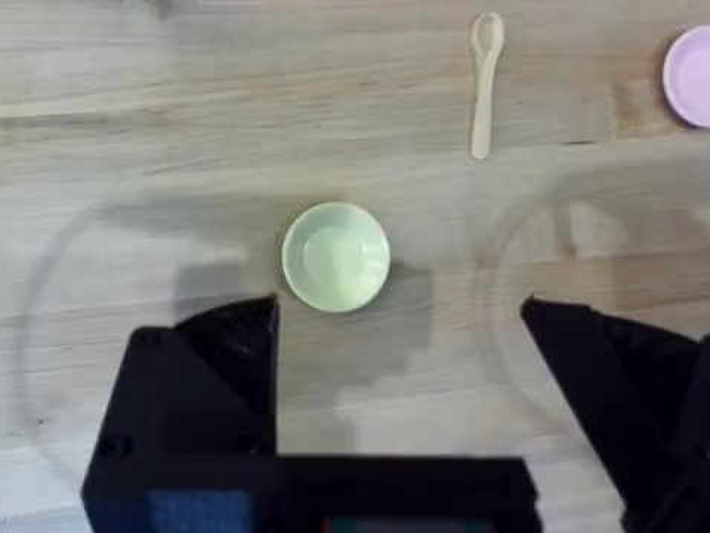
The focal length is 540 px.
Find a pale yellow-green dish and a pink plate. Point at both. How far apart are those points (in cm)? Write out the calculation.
Pale yellow-green dish: at (336, 249), depth ≈ 39.8 cm
Pink plate: at (707, 65), depth ≈ 43.1 cm
Difference in the image plane ≈ 33.5 cm
Depth difference = 43.1 - 39.8 = 3.3 cm
Distance = √(difference in the image plane² + depth difference²) = √(33.5² + 3.3²) = 33.7 cm
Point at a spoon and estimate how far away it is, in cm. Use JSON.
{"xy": [487, 54], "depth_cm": 41.1}
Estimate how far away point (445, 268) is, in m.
0.413
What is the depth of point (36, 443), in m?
0.379
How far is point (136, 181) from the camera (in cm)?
38.4
